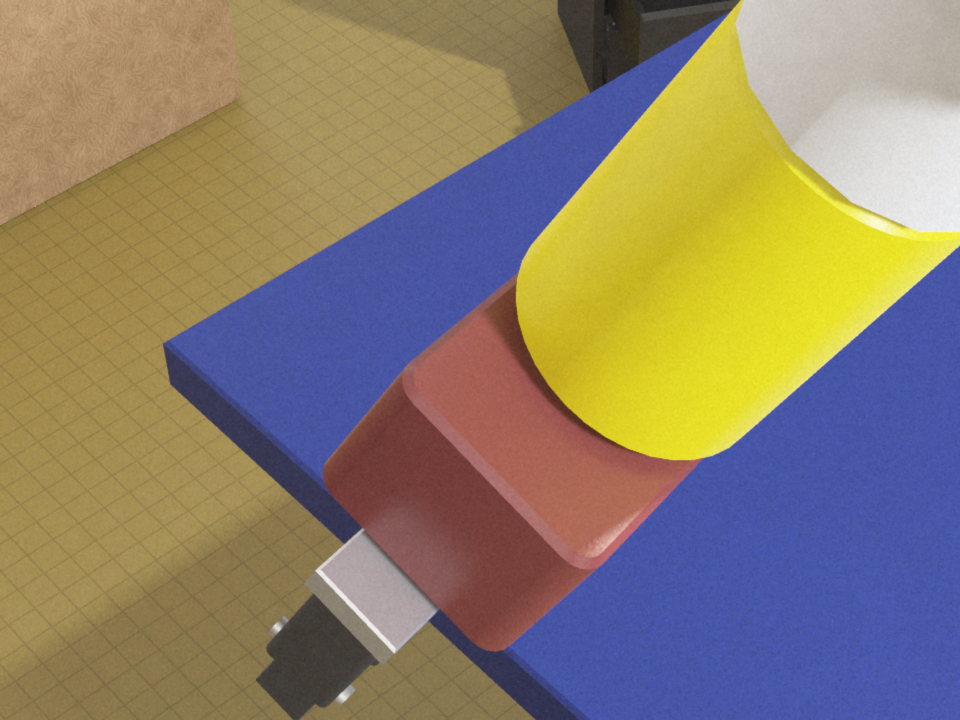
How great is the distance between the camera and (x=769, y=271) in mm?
303

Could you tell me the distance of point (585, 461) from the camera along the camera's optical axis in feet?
1.11

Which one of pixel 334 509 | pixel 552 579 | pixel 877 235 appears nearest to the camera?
pixel 877 235

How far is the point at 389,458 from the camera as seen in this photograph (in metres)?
0.34

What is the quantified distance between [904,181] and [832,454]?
0.58 metres

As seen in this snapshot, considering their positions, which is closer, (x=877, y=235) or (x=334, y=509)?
(x=877, y=235)

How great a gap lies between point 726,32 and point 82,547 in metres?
1.52

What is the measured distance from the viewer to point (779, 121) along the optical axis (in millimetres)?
288

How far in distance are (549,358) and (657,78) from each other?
0.71 m

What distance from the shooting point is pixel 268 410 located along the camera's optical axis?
2.891 feet

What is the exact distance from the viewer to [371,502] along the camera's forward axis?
0.35 meters

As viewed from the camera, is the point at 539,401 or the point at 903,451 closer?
the point at 539,401

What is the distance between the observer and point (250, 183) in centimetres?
208.5

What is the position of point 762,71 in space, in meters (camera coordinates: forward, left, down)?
(0.289, -0.039, -0.040)

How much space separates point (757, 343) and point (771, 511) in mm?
529

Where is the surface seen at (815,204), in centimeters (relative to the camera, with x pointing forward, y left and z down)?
(29.2, -4.7, -2.2)

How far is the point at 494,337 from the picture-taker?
0.34 meters

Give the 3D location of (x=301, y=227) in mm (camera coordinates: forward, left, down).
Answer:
(2038, 175, -130)

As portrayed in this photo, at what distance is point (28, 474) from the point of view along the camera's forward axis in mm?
1819

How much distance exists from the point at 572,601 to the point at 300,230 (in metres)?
1.26

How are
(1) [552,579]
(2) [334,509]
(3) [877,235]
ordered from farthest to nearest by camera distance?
(2) [334,509]
(1) [552,579]
(3) [877,235]

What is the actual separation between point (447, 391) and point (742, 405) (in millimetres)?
47
